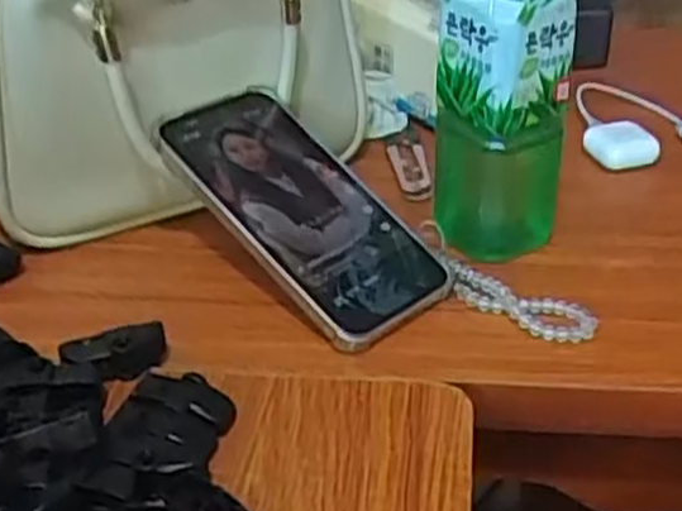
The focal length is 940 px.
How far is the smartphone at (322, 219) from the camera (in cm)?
51.2
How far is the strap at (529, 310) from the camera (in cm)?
49.7
